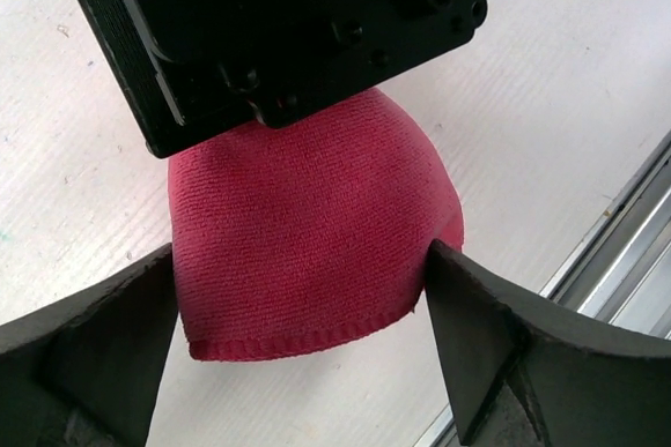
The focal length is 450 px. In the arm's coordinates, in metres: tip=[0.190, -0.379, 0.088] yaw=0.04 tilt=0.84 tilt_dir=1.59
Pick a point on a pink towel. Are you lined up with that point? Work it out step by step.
Pink towel: pixel (305, 222)
Spot straight below the gripper: (305, 247)
Error right in the image ≈ 0.000 m
Error up in the image ≈ 0.011 m
Image right, in the arm's axes = (cos(yaw), sin(yaw)) = (cos(0.04), sin(0.04)) = (0.999, 0.040)
Image up, in the arm's axes = (-sin(yaw), cos(yaw)) = (-0.040, 0.999)
Move = error right × image right + error up × image up = 0.000 × (0.999, 0.040) + 0.011 × (-0.040, 0.999) = (0.000, 0.011) m
New position = tip + move = (0.190, -0.379) + (0.000, 0.011) = (0.190, -0.368) m
Length of the move = √(0.000² + 0.011²) = 0.011 m
Lined up (within 0.02 m)? 0.011 < 0.02, so yes
